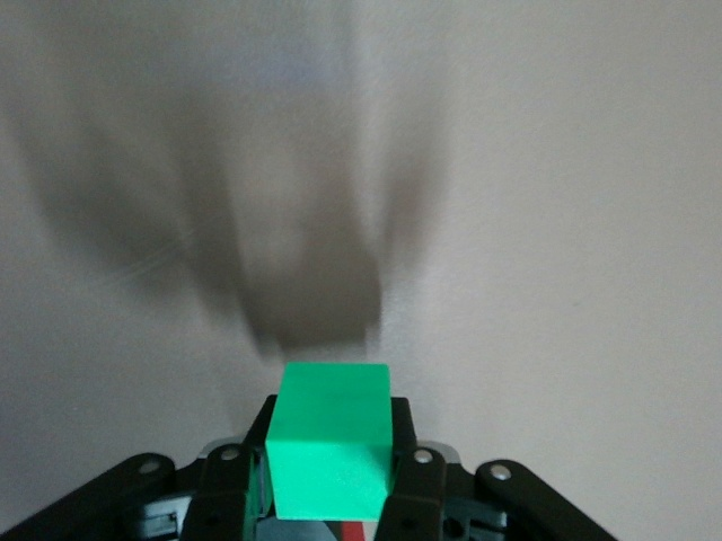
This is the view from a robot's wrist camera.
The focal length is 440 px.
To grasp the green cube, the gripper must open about 3.4 cm.
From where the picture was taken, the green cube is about 11.8 cm away.
